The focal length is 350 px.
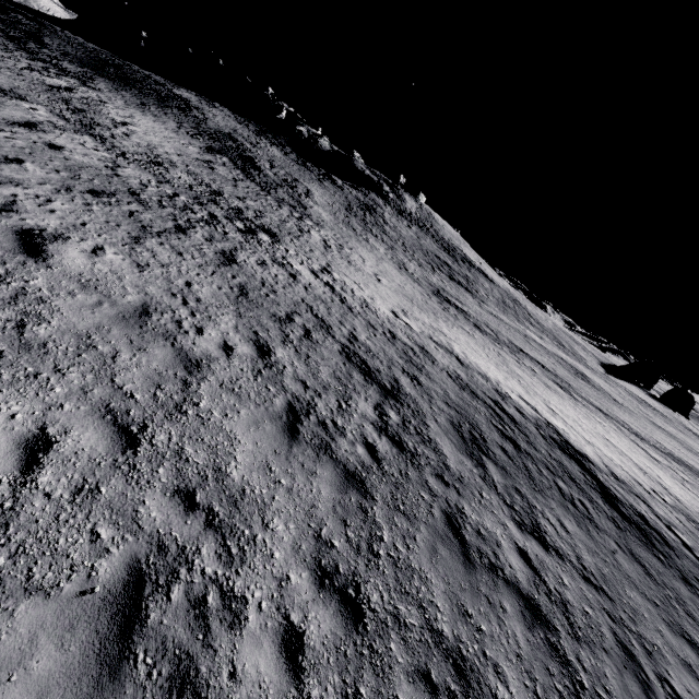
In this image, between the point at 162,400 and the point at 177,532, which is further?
the point at 162,400

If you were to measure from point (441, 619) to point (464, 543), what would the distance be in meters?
1.81

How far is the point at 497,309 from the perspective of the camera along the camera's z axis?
50656 millimetres

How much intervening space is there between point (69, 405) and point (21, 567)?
2282 millimetres

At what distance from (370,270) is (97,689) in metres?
26.8

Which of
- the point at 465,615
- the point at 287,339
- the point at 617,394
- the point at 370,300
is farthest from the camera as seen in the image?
the point at 617,394

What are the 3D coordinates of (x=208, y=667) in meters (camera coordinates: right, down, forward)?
(-1.51, 3.41, 3.74)

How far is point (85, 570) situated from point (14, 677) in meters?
0.89

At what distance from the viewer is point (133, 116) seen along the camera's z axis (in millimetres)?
30141

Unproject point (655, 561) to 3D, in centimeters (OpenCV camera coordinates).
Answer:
(916, 635, 1045)

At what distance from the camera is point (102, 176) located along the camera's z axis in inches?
547

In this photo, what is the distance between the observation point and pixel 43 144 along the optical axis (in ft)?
44.4

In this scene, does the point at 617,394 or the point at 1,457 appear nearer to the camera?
the point at 1,457

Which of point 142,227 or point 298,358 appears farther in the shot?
point 142,227

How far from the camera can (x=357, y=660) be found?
4.54 m

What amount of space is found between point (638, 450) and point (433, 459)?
68.2 ft

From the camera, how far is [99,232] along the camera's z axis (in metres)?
9.76

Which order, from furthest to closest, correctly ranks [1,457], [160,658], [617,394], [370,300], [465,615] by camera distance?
[617,394] > [370,300] > [465,615] > [1,457] > [160,658]

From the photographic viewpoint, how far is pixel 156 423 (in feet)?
18.7

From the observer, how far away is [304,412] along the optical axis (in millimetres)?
7840

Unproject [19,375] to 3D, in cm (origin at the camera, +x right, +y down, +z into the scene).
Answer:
(-489, 38, 517)

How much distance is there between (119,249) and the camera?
9484 millimetres

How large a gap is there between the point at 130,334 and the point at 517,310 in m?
61.9
